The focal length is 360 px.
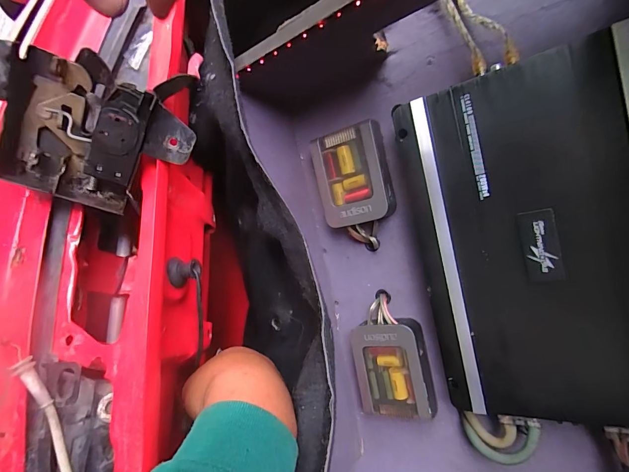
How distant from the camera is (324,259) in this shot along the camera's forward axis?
0.533 m

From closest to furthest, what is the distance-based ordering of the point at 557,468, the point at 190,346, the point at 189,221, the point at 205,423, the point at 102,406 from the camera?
the point at 205,423
the point at 102,406
the point at 190,346
the point at 189,221
the point at 557,468

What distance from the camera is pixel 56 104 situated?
239 mm

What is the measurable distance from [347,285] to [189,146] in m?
0.326

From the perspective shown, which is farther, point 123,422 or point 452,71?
point 452,71

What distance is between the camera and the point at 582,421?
1.151 feet

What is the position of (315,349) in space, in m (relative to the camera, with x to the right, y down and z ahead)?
(0.001, 0.085, 0.271)

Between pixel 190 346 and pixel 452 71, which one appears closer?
pixel 190 346

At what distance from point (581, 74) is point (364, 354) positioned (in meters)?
0.389

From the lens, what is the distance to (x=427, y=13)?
0.425 metres

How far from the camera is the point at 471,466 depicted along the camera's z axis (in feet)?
1.502

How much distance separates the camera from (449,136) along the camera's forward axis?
0.386 meters

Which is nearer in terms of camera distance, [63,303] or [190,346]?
[63,303]

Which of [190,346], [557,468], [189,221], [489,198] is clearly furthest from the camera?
[557,468]

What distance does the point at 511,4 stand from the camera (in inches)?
15.08

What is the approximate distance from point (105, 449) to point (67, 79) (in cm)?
24.5

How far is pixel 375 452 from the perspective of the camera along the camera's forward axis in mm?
517

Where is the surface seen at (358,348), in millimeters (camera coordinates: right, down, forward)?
(60, 152, 486)

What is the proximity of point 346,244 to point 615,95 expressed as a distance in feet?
1.073

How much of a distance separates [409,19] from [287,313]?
0.375m

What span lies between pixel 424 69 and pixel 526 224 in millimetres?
220

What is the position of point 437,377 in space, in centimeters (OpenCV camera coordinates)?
(16.1, 18.6, 47.1)

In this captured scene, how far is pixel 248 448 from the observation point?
201 mm
